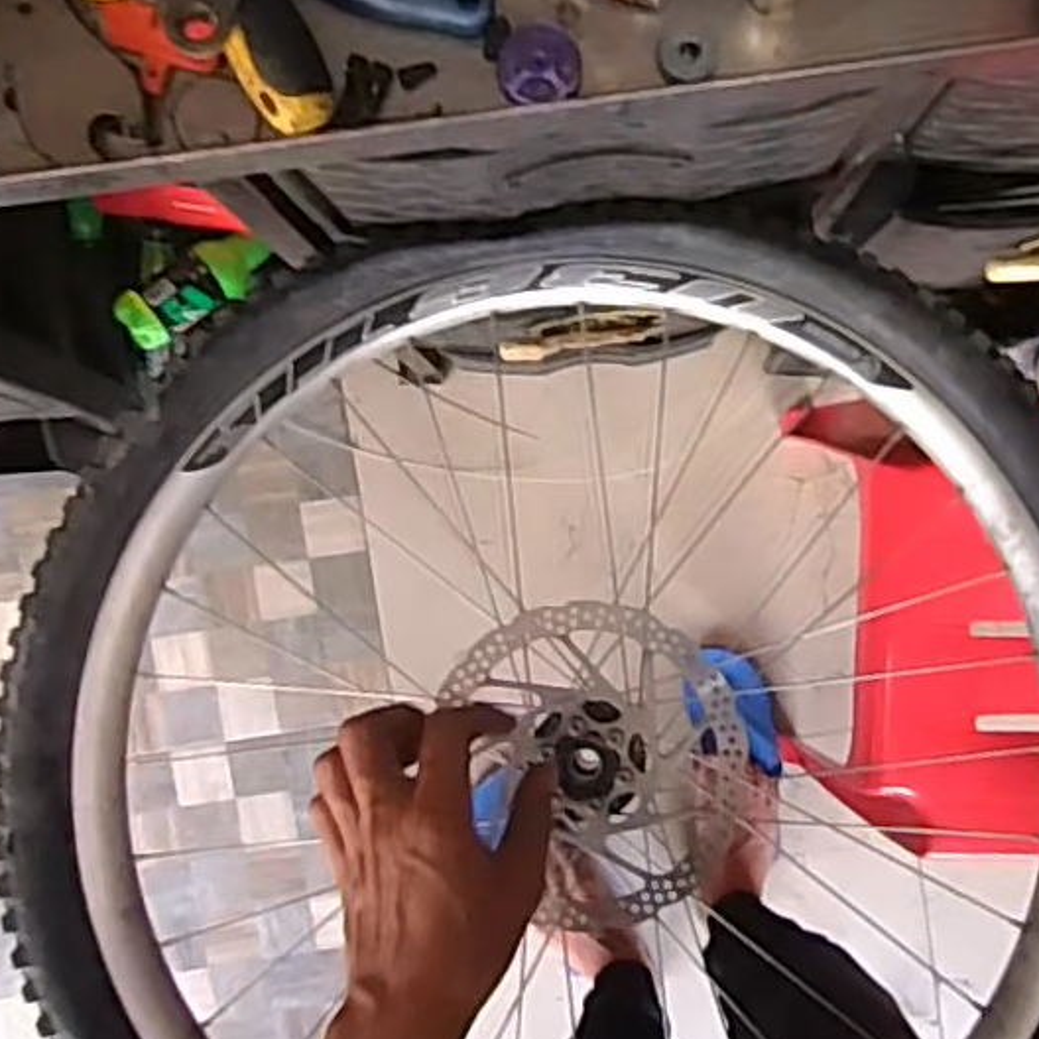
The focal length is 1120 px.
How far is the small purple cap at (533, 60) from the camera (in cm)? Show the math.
Opposite edges: (494, 68), (583, 68)
Physical size ≈ 3.6 cm
Size in pixels = 583 - 494 = 89 px
Depth = focal length × physical size / size in pixels = 1120 × 3.6 / 89 = 45.3 cm
